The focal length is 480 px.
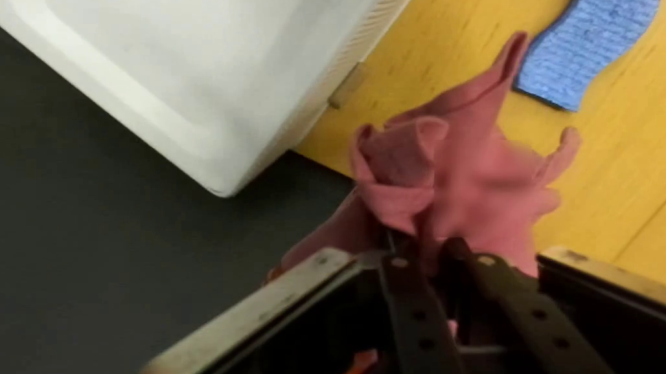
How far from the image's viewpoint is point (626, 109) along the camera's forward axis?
0.445 meters

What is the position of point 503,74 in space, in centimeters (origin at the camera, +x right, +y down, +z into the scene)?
(5.7, -3.8, 16.1)

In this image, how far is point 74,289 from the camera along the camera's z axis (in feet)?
2.224

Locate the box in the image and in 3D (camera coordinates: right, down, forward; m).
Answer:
(181, 46), at (-0.118, -0.109, 0.374)

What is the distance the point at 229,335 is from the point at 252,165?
0.298 meters

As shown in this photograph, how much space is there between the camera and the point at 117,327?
2.199 ft

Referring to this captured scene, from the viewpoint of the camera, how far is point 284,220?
23.81 inches

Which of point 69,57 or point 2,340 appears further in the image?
point 2,340

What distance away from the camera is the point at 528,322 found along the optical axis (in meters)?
0.100

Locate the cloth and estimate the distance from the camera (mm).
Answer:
(486,182), 161 mm

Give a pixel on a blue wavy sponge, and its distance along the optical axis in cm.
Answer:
[589,39], 41.9 cm

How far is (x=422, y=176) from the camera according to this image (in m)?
0.153

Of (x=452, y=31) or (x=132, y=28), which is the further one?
(x=452, y=31)

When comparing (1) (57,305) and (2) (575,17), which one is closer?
(2) (575,17)

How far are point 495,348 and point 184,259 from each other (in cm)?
57.8

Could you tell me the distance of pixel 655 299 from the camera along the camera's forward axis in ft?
0.363

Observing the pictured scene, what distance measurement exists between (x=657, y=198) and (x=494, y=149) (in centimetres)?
40.8

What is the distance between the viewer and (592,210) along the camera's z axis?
0.491 metres

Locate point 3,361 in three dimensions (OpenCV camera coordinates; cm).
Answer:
(-48.0, 25.5, 69.2)

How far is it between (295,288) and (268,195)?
1.598 feet
